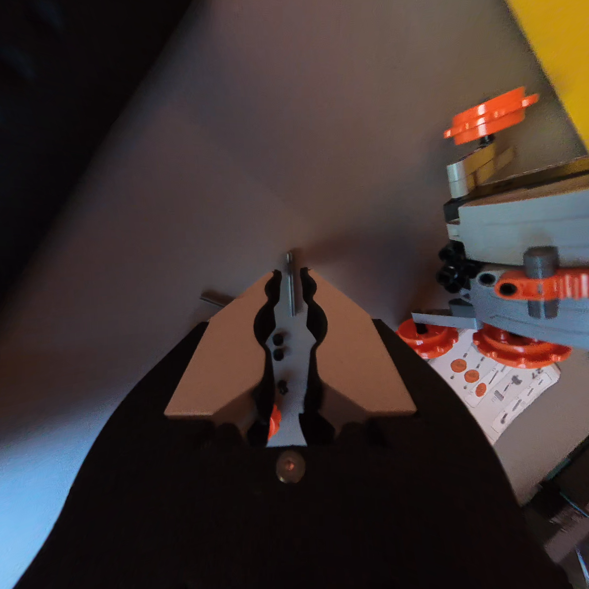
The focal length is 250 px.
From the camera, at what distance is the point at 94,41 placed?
10.0 centimetres

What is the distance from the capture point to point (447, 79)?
0.485 ft

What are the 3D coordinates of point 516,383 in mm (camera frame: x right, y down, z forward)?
(204, 82, 228)

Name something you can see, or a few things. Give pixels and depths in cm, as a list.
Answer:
- parts sheet (497,389): 22.5 cm
- model (516,255): 9.2 cm
- thin grey axle (290,286): 16.0 cm
- grey table (255,159): 14.0 cm

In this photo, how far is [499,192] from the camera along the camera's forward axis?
0.344 feet

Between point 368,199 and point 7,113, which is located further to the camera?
point 368,199

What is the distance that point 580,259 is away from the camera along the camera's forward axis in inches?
3.06

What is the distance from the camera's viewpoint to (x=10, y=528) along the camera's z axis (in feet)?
0.571

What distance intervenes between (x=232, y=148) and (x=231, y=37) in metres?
0.049

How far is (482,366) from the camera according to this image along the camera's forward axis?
0.214 meters

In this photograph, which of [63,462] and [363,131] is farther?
[63,462]

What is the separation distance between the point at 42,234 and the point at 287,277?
128 mm

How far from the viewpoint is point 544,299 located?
8.4cm

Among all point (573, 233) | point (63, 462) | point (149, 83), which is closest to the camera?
point (573, 233)

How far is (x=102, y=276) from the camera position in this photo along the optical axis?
14.1cm

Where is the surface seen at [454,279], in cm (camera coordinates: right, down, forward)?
(7.4, -0.7, 11.5)

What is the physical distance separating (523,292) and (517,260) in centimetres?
1.3

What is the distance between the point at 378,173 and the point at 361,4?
0.082 m
